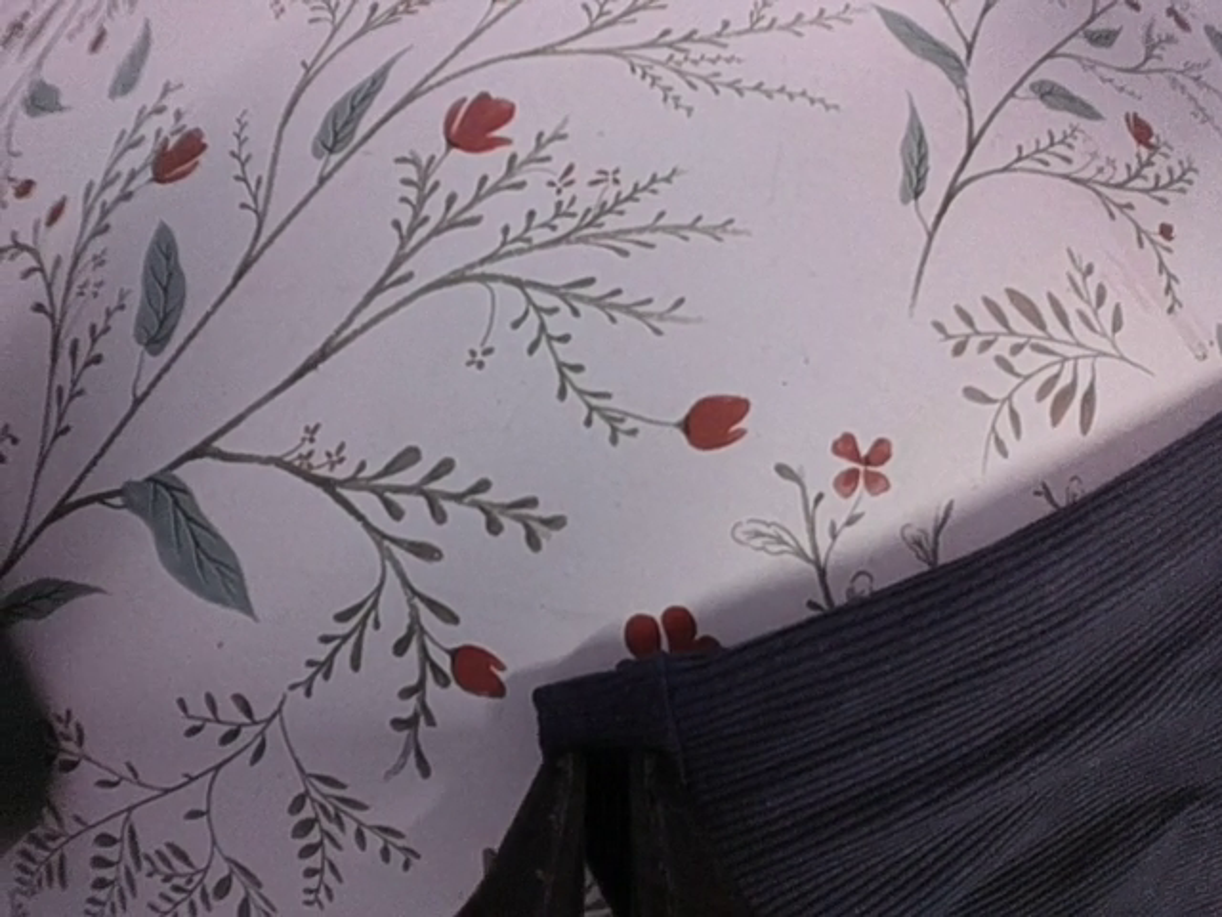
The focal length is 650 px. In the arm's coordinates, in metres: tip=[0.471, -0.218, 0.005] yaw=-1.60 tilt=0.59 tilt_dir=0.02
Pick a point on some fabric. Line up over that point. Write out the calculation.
Fabric: pixel (990, 740)
Where the gripper would land: (607, 779)
Offset right in the image ≈ 0.065 m
Offset up in the image ≈ 0.001 m
Image right, in the arm's axes = (cos(yaw), sin(yaw)) = (cos(-1.60), sin(-1.60)) = (-0.029, -1.000)
Image up, in the arm's axes = (-sin(yaw), cos(yaw)) = (1.000, -0.029)
Move = offset right × image right + offset up × image up = 0.065 × (-0.029, -1.000) + 0.001 × (1.000, -0.029) = (-0.001, -0.065) m
Goal = tip + move = (0.471, -0.218) + (-0.001, -0.065) = (0.470, -0.283) m
Length of the move = √((-0.001)² + (-0.065)²) = 0.065 m
Lined up already (within 0.02 m)? 0.065 ≥ 0.02, so no
